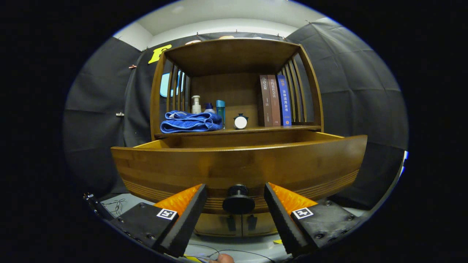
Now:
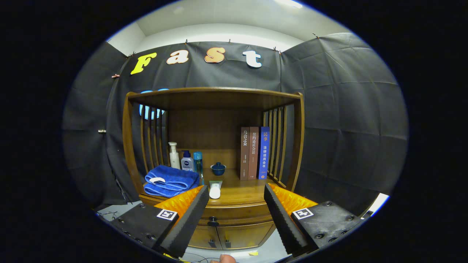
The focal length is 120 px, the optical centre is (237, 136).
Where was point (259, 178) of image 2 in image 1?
[284, 123]
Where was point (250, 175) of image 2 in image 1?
[274, 120]
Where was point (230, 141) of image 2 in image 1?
[250, 98]
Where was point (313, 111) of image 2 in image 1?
[323, 79]
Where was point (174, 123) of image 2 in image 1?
[197, 86]
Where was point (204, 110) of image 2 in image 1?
[224, 74]
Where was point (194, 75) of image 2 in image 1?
hidden
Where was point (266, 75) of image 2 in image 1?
hidden
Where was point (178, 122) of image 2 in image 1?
[201, 85]
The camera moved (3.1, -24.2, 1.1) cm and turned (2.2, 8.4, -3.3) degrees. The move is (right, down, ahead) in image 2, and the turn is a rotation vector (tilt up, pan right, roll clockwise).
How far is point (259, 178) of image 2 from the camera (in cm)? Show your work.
Match in image 1: (284, 123)
Lens distortion: too large to triangulate
Depth by eye ~ 48.4 cm
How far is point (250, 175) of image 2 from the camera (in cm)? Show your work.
Match in image 1: (274, 120)
Lens distortion: too large to triangulate
Depth by eye ~ 48.6 cm
